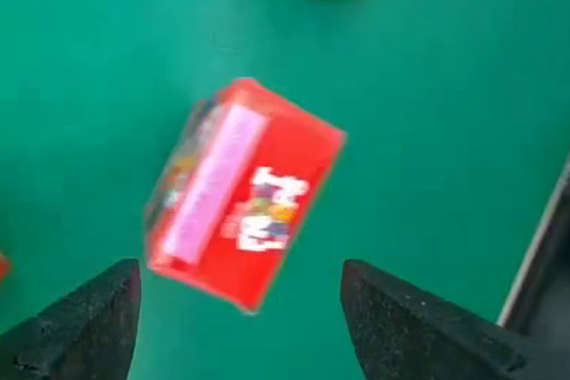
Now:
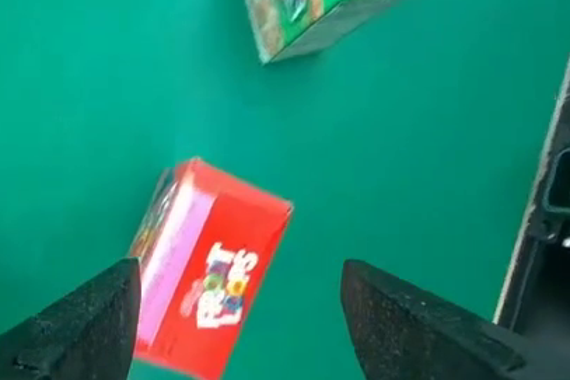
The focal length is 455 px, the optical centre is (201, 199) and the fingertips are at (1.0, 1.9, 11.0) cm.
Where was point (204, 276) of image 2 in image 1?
[249, 200]
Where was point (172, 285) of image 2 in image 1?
[215, 206]
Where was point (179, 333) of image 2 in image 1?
[221, 255]
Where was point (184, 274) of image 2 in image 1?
[227, 196]
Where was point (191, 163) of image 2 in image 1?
[241, 82]
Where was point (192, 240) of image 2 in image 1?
[239, 162]
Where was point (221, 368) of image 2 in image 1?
[262, 293]
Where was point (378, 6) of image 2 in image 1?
out of view
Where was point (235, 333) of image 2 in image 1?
[279, 258]
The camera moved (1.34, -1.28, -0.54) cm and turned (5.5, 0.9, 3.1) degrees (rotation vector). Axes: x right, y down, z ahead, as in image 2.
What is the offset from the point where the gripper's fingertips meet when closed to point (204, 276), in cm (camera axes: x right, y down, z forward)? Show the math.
Same point in image 1: (249, 200)
Lens distortion: small
With the camera's turn undone = (249, 200) rotated by (-5.5, -0.9, -3.1) degrees = (243, 241)
Shift in x = 243 - 204 = 39 px
Pixels from centre = 243 - 201 = 42 px
Depth = (focal length * move right - pixels from centre * move ahead) / shift = (455 * 1.34 - 42 * (-0.54)) / 39 = (609.7 - (-22.68)) / 39 = 632.38 / 39 = 16.2 cm
Right of the camera = (x - centre x) * depth / focal length = (204 - 201) * 16.2 / 455 = 0.1 cm
Down from the camera = (y - centre y) * depth / focal length = (276 - 199) * 16.2 / 455 = 2.7 cm
From the fingertips = (right, down, depth) - fingertips = (0.1, 2.7, 16.2) - (1.0, 1.9, 11.0) = (-0.9, 0.8, 5.2) cm
Between the fingers? no
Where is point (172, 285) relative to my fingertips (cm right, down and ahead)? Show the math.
Same point in image 1: (215, 206)
Lens distortion: small
With the camera's turn undone = (215, 206) rotated by (-5.5, -0.9, -3.1) degrees = (209, 249)
Shift in x = 209 - 172 = 37 px
Pixels from centre = 209 - 201 = 8 px
Depth = (focal length * move right - pixels from centre * move ahead) / shift = (455 * 1.34 - 8 * (-0.54)) / 37 = (609.7 - (-4.32)) / 37 = 614.02 / 37 = 16.6 cm
Right of the camera = (x - centre x) * depth / focal length = (172 - 201) * 16.6 / 455 = -1.1 cm
Down from the camera = (y - centre y) * depth / focal length = (285 - 199) * 16.6 / 455 = 3.1 cm
From the fingertips = (right, down, depth) - fingertips = (-1.1, 3.1, 16.6) - (1.0, 1.9, 11.0) = (-2.1, 1.2, 5.6) cm
Between the fingers? no
